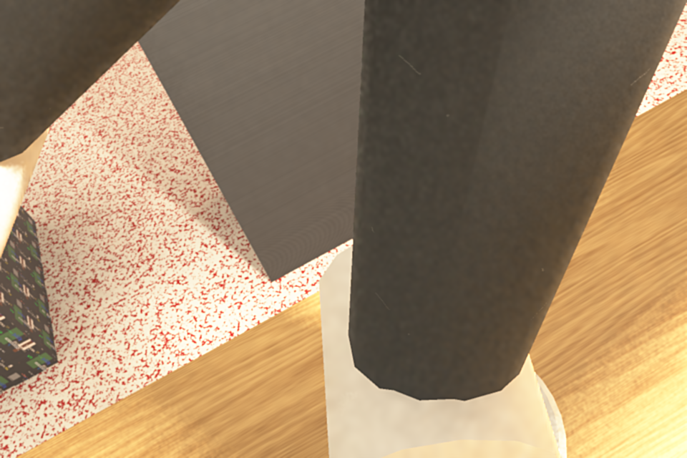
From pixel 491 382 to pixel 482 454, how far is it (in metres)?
0.031

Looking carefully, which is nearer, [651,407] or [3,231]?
[3,231]

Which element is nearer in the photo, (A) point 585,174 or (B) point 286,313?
(A) point 585,174

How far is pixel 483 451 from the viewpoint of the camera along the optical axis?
26.4 cm

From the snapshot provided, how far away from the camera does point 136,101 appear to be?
6.463ft

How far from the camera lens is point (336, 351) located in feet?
1.030

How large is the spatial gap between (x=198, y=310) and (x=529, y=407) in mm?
1150

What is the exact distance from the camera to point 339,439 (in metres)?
0.287

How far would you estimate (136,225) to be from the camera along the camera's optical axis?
1.587m

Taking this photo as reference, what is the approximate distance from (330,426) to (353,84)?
89.9 centimetres

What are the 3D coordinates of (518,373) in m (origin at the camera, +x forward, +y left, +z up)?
(0.286, -0.079, -0.065)

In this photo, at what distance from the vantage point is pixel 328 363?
32.0 centimetres

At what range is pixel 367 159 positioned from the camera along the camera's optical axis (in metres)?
0.203

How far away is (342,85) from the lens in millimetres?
1116

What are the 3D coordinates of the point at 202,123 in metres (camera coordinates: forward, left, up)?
(1.043, 0.232, 0.174)

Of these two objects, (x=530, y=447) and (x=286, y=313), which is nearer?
(x=530, y=447)

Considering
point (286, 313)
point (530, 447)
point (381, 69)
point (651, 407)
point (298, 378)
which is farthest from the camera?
point (286, 313)

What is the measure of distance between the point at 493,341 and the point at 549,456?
3.01 inches

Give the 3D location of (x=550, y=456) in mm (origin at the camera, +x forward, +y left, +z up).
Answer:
(273, -90, -98)

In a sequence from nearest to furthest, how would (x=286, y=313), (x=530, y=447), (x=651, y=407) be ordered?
(x=530, y=447)
(x=651, y=407)
(x=286, y=313)

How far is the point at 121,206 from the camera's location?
1651 mm

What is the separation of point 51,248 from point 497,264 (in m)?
1.616

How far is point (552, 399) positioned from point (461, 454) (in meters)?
0.147
